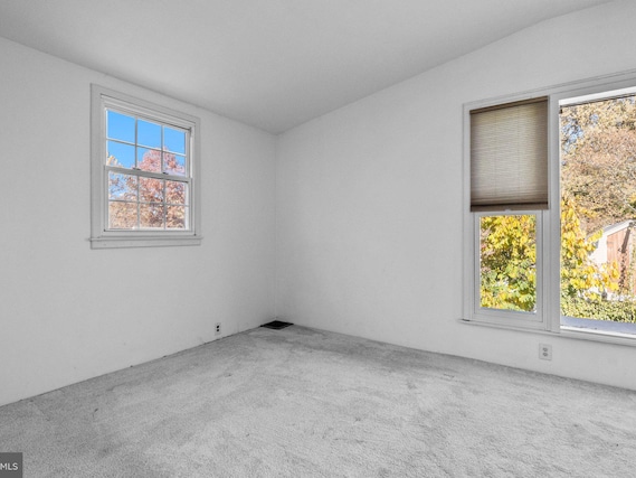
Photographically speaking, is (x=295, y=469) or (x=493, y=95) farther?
(x=493, y=95)

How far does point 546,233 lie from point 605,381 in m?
1.19

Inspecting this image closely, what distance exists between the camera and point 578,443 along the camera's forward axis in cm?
200

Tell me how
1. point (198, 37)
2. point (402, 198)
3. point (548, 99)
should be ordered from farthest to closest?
point (402, 198)
point (548, 99)
point (198, 37)

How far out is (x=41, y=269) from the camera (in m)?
2.47

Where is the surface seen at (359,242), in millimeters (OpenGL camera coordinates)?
(461, -38, -3984)

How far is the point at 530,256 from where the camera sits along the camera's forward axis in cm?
311

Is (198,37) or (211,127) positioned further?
(211,127)

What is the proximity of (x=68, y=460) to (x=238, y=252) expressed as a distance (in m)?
2.61

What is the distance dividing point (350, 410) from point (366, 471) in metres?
0.59

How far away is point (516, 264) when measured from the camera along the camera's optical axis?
10.4 feet

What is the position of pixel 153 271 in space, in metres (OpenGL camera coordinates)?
(-1.54, -0.30, -3.20)

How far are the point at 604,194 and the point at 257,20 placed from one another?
301 cm

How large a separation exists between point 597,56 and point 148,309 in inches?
168

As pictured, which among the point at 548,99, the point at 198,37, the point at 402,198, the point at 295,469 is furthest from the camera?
the point at 402,198

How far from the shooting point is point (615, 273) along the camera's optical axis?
288cm

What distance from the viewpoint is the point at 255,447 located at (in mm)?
1890

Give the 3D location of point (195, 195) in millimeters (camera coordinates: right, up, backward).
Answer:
(-1274, 450, -3560)

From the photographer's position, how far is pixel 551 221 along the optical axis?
2974 mm

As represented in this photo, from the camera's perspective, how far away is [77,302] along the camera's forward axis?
265cm

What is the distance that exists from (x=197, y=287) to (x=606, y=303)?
3.64m

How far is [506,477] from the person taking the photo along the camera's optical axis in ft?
5.60

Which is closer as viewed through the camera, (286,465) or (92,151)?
(286,465)
